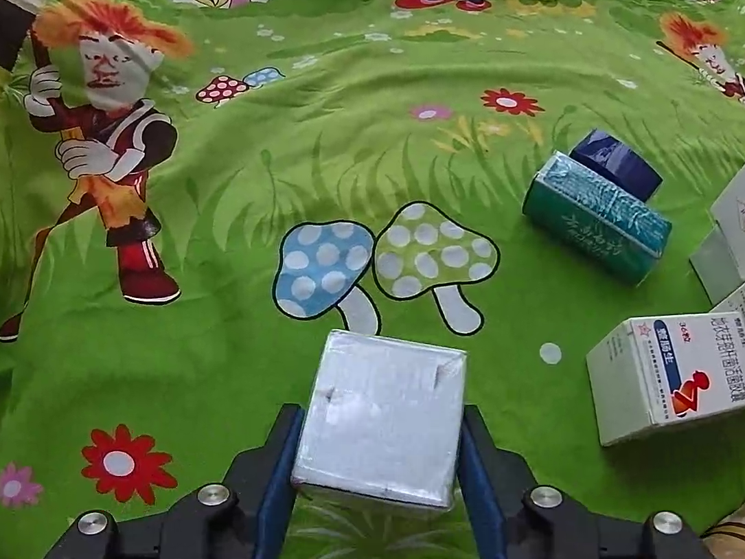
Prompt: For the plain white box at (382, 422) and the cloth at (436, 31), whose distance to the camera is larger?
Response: The cloth.

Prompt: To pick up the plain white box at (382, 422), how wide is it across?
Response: 3.9 centimeters.

